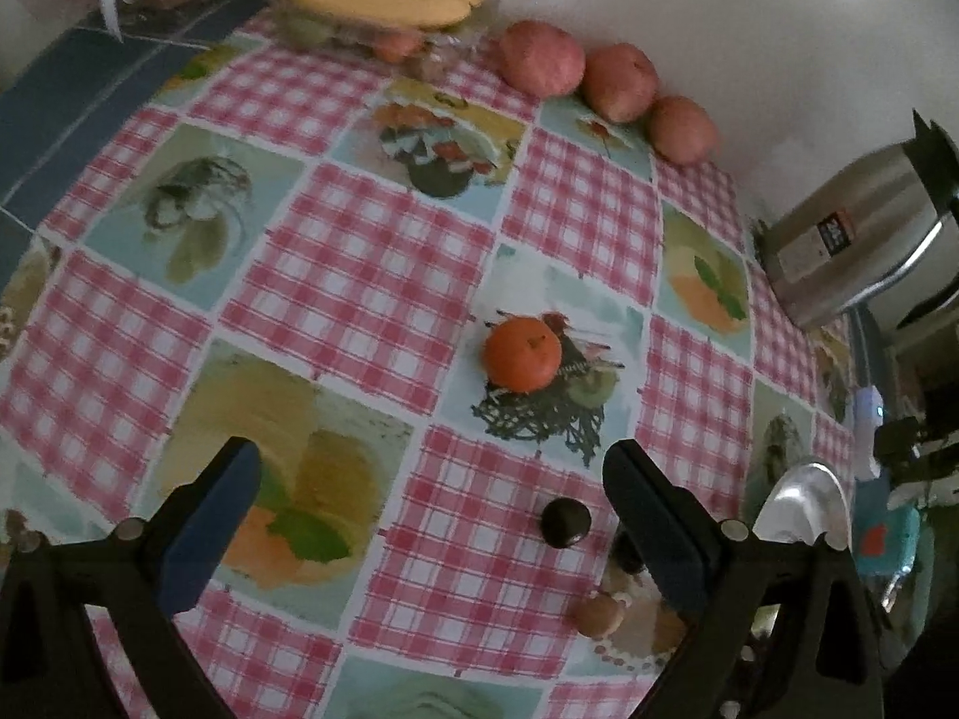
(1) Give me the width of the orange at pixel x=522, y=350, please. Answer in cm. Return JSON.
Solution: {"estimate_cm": 4.0}
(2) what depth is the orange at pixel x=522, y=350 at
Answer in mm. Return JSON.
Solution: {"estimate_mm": 199}
